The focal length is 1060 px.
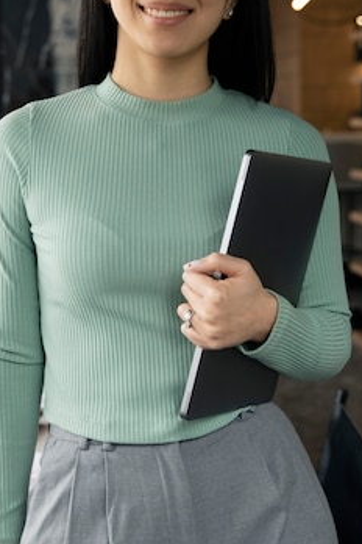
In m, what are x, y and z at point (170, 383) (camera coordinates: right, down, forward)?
(-0.01, 0.12, 1.20)

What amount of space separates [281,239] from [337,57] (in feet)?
36.4

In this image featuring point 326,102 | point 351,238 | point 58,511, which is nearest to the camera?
point 58,511

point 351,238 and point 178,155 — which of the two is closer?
point 178,155

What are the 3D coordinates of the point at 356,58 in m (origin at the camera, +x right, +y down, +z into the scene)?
(1.98, -2.40, 11.94)

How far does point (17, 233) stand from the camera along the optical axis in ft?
3.97

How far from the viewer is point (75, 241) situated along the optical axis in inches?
46.5

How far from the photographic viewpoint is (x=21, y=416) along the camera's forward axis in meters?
1.22

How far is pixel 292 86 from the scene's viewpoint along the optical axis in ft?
40.0

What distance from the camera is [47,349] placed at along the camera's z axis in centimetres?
123

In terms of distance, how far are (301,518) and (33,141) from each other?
20.4 inches

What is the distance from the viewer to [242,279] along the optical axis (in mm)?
1123

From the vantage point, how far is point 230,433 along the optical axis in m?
1.22

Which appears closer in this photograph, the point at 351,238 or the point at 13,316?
the point at 13,316

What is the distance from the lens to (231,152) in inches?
49.2

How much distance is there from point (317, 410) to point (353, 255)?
4.27m

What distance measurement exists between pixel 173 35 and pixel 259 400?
1.42 ft

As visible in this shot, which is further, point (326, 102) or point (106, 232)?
point (326, 102)

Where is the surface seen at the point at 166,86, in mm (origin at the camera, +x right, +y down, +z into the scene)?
(-17, -219, 1252)

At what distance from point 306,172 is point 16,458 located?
46 cm

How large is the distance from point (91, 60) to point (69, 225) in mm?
280

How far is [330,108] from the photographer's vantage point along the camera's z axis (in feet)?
39.2

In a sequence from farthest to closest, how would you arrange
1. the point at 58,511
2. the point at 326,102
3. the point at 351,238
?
the point at 326,102
the point at 351,238
the point at 58,511
